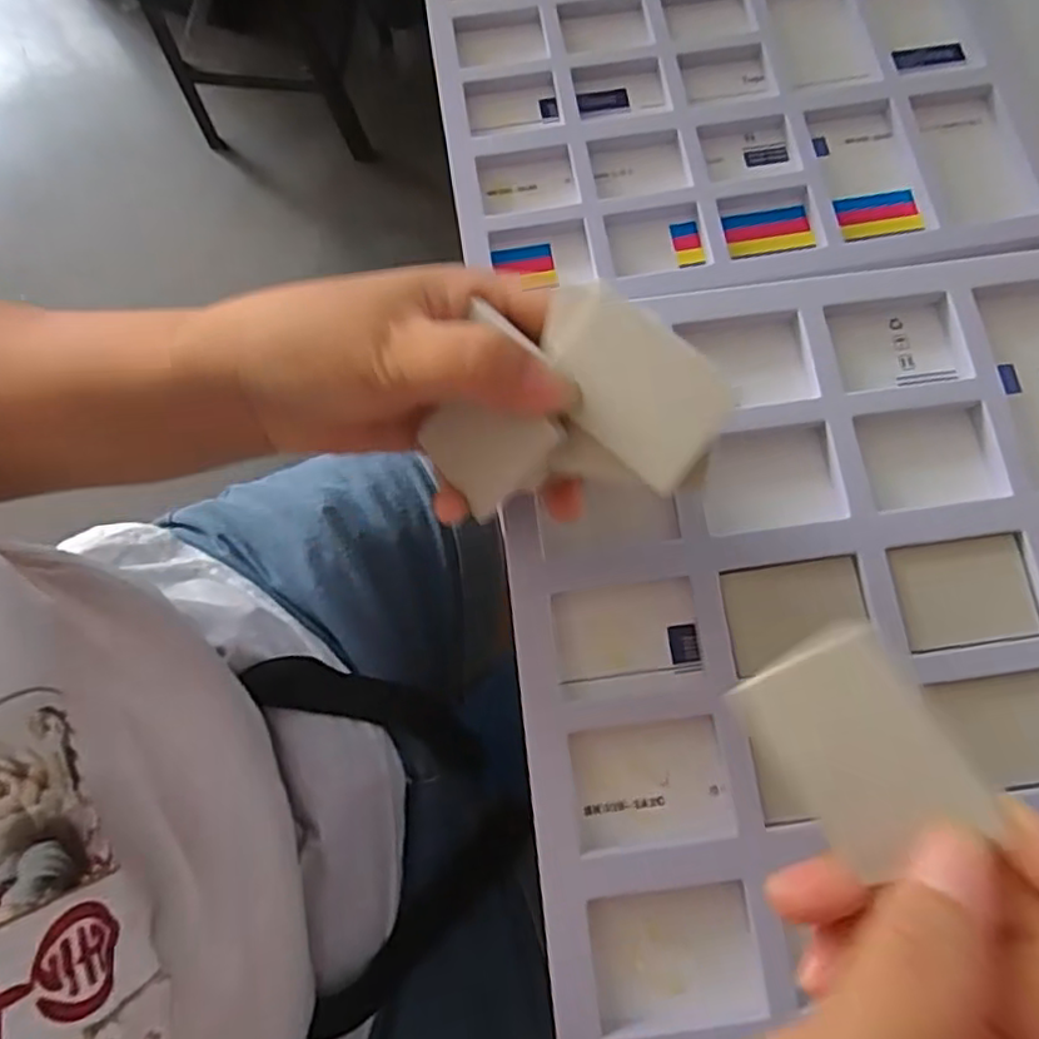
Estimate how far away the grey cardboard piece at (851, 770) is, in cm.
17.0
